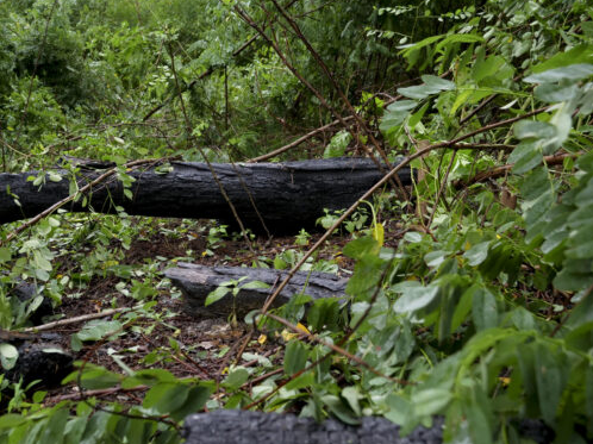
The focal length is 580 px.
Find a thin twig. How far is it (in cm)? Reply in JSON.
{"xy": [75, 319], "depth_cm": 130.8}
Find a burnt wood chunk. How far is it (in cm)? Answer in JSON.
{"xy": [197, 191], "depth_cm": 183.2}
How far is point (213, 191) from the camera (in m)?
1.839
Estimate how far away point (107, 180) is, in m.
1.732
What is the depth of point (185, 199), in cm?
184.1
